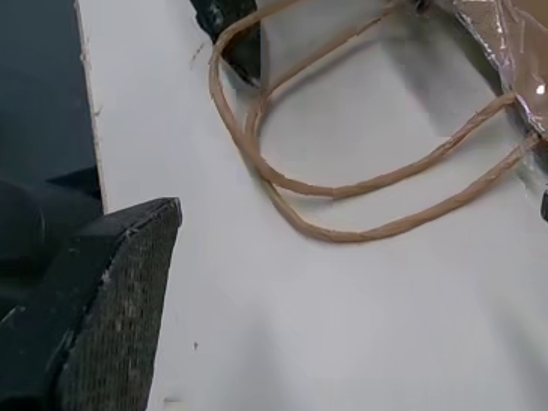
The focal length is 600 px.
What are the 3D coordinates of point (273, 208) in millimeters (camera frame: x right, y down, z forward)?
(0, 1, 189)

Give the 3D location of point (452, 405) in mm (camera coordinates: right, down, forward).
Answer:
(46, 52, 155)

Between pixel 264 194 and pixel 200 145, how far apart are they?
0.030m

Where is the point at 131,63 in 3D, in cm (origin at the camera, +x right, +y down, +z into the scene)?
(-5.4, -5.4, 22.5)

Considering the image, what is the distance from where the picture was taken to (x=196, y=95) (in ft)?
0.702

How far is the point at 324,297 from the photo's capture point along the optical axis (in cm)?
17.3

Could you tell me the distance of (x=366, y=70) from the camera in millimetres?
210

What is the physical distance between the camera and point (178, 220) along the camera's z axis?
0.345 ft

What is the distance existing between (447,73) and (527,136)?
0.036 meters

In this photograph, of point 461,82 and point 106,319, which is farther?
point 461,82

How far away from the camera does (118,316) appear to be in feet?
0.250

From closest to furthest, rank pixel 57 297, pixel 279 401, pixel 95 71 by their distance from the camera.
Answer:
pixel 57 297 → pixel 279 401 → pixel 95 71

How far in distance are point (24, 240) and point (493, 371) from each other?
0.313 metres

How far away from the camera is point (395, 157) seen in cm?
19.2

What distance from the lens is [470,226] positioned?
6.99 inches

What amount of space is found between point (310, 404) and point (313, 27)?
13.5cm

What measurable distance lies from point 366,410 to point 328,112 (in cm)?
9.7

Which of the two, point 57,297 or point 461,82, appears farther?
point 461,82

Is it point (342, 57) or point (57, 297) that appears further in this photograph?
point (342, 57)

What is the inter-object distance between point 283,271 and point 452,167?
2.50 inches

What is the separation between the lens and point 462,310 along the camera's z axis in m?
0.166

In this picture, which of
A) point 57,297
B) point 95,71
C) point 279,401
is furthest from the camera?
point 95,71

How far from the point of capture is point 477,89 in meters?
0.200
